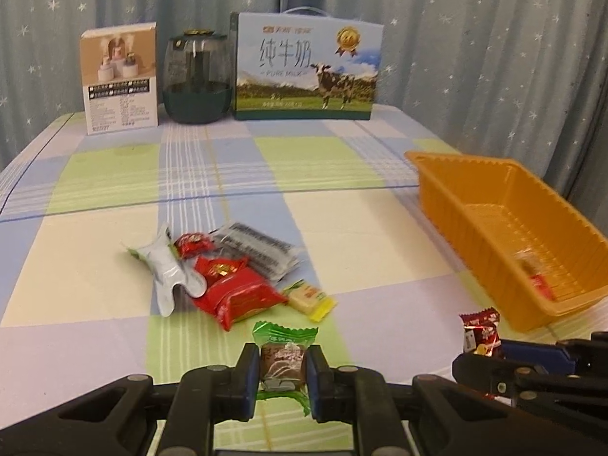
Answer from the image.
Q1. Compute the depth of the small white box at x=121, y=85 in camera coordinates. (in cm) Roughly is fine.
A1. 53 centimetres.

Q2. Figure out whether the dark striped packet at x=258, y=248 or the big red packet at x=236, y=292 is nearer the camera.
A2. the big red packet

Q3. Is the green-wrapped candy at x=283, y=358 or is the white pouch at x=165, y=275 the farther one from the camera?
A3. Probably the white pouch.

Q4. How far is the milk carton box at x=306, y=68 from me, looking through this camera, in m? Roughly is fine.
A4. 0.60 metres from the camera.

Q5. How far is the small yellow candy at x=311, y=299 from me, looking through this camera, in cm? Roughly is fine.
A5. I'd estimate 30 centimetres.

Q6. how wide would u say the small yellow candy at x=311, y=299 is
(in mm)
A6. Close to 26 millimetres.

